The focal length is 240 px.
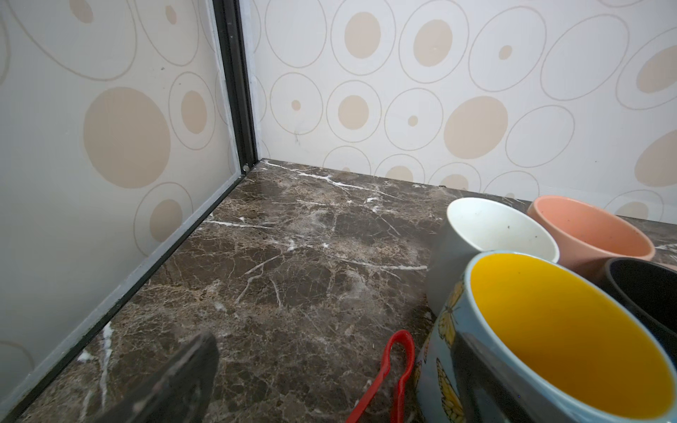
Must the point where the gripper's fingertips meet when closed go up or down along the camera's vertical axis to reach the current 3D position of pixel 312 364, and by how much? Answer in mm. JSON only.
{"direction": "down", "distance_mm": 69}

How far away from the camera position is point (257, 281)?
25.7cm

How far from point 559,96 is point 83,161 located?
2.117 feet

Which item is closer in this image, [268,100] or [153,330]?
[153,330]

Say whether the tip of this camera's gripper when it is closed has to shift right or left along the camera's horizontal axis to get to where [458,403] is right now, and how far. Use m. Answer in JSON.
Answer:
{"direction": "right", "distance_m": 0.070}

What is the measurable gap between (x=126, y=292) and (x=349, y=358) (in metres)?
0.281

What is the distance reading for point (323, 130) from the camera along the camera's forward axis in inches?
18.65

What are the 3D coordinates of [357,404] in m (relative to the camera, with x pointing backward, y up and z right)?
(-0.163, -0.124, 0.015)

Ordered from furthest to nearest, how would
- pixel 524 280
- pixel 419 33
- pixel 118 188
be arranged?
pixel 419 33 → pixel 118 188 → pixel 524 280

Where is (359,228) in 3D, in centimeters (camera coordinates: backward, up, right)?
(-33.9, -2.2, 3.3)

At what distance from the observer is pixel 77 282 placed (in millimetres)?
239

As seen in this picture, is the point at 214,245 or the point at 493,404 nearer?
the point at 493,404

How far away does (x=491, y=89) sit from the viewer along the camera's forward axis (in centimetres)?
39.6

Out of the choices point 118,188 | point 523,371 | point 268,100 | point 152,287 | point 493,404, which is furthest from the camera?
point 268,100

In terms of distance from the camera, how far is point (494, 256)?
14.8 cm

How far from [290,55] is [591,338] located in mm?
482

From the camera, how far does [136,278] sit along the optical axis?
0.301 metres

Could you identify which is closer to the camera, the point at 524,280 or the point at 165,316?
the point at 524,280

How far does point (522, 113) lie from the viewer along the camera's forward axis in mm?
408

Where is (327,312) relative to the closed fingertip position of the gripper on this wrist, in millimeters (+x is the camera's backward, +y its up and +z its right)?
(-142, -43, -8)

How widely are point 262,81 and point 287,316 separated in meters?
0.397

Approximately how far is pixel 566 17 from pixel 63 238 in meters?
0.658

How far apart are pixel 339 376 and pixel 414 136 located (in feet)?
1.302

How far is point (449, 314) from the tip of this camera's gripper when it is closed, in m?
0.082

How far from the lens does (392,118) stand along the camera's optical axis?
443 millimetres

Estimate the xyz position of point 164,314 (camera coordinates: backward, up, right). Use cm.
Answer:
(-22.1, -9.0, -16.0)

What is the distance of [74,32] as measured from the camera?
0.208m
